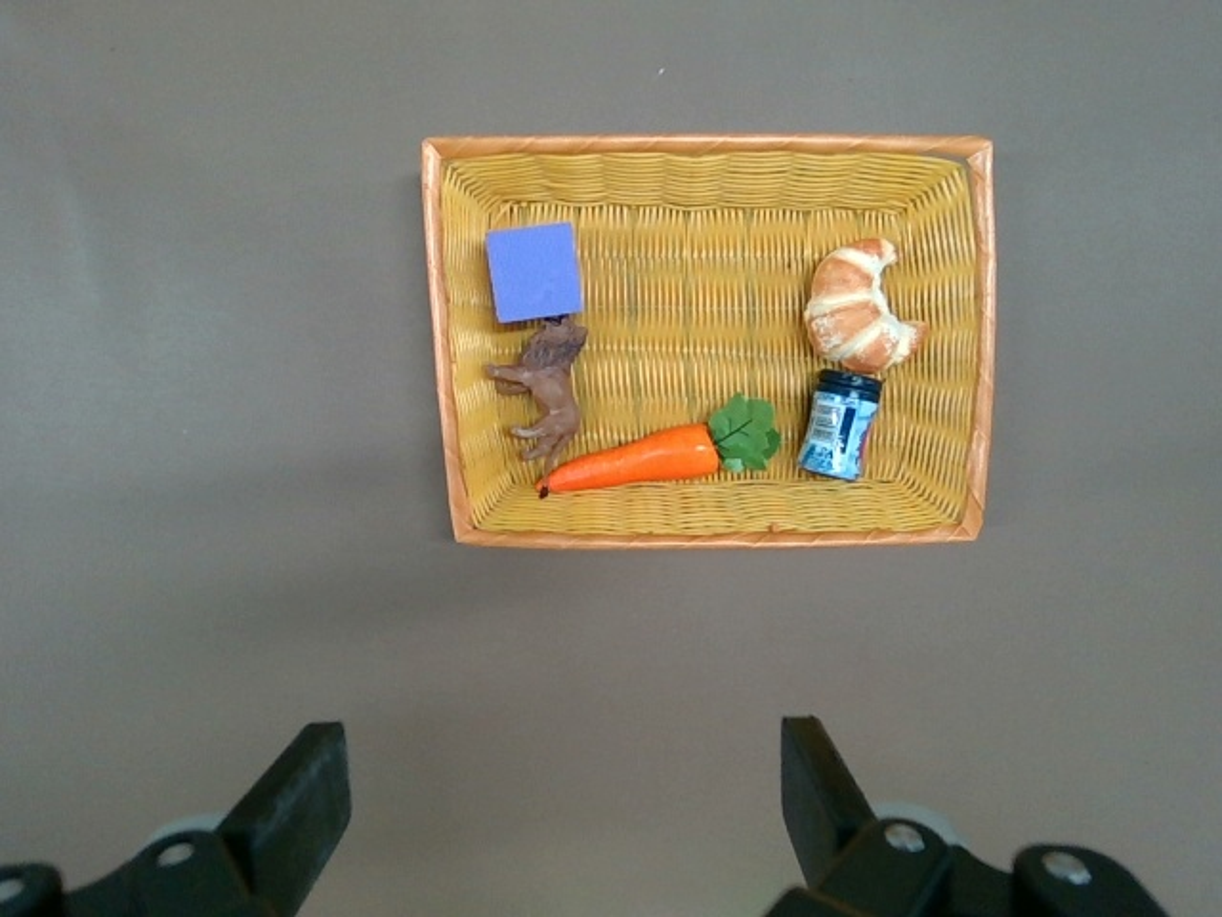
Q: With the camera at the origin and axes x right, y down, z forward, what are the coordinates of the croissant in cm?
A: (17.2, -9.5, 53.1)
